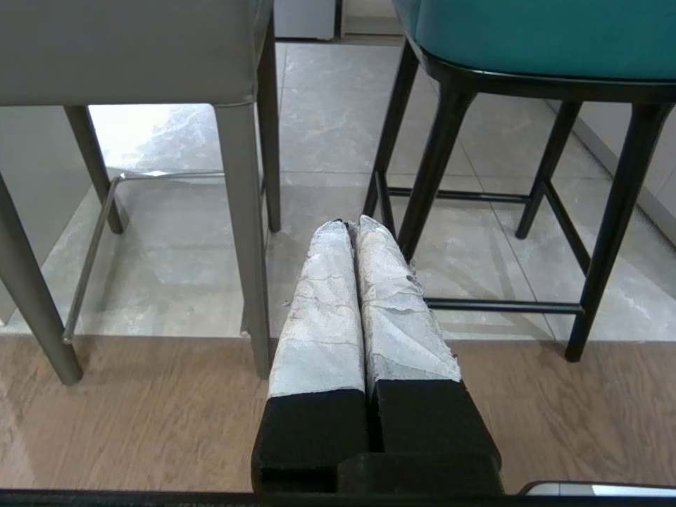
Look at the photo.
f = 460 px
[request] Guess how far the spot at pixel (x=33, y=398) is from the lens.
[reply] about 76.8 centimeters
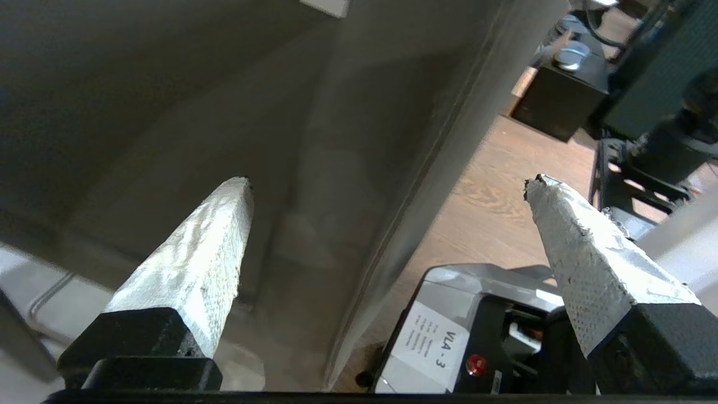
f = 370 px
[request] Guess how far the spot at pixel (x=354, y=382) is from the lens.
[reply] about 74.3 centimeters
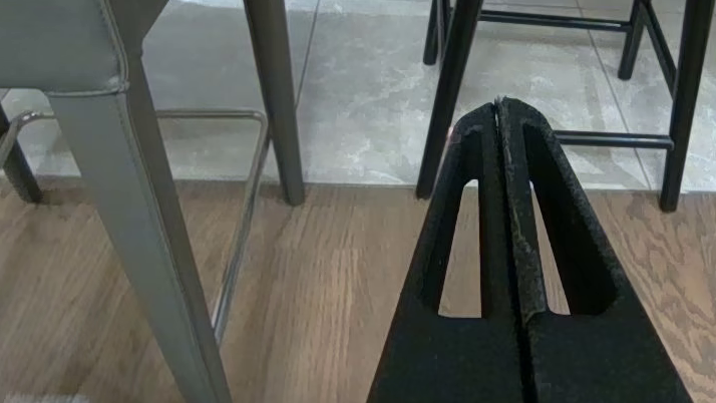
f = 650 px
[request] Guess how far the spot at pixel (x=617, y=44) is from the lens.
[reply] about 132.2 centimeters
